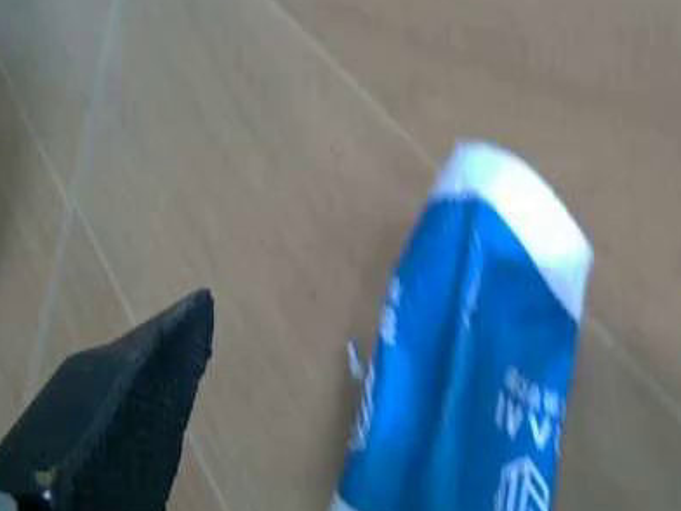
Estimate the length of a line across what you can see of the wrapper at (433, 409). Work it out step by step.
True size ≈ 6.8 cm
Edge pixels: (361, 399), (562, 428)
Size in pixels = √((562 - 361)² + (428 - 399)²) = 203 px
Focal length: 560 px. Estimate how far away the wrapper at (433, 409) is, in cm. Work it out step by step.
Distance = focal length × true size / size in pixels = 560 × 6.8 / 203 = 18.8 cm
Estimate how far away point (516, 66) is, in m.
0.257
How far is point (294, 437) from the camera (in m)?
0.244
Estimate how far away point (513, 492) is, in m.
0.174
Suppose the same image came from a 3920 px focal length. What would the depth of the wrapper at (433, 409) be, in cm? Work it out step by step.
Distance = focal length × true size / size in pixels = 3920 × 6.8 / 203 = 131.3 cm
